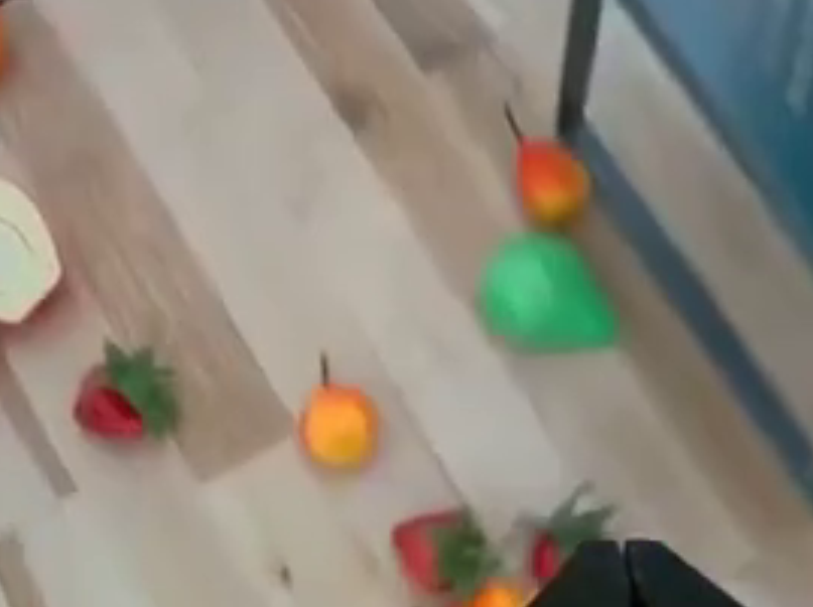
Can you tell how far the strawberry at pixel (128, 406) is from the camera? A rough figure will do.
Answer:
15 inches.
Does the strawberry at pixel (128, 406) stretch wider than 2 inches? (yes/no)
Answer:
No.
